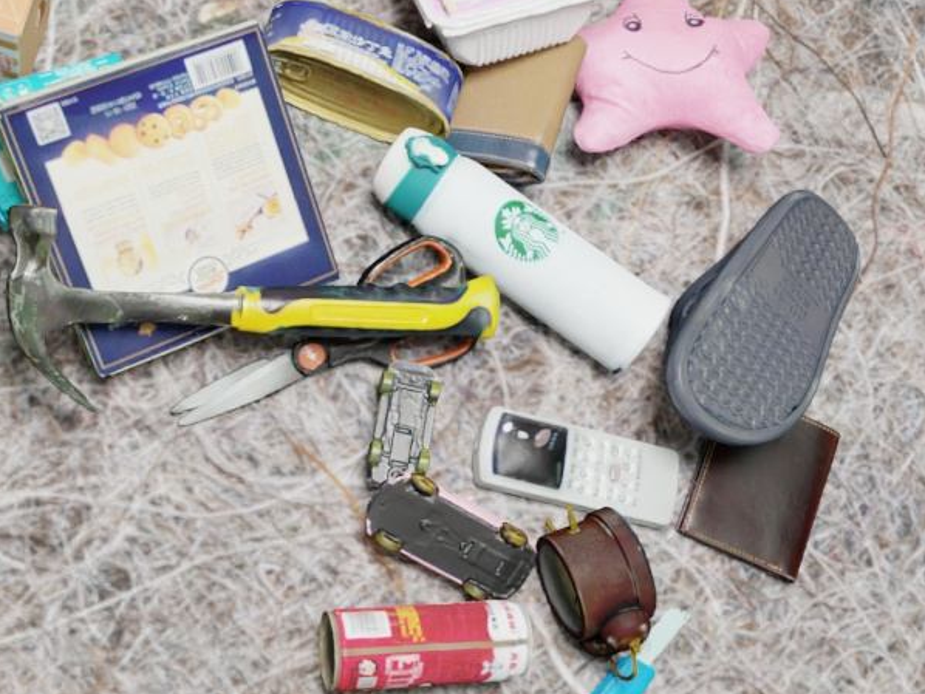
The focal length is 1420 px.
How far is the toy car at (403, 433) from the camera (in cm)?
97.0
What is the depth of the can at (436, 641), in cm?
92.8
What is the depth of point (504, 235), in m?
0.970
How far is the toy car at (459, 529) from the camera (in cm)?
95.3
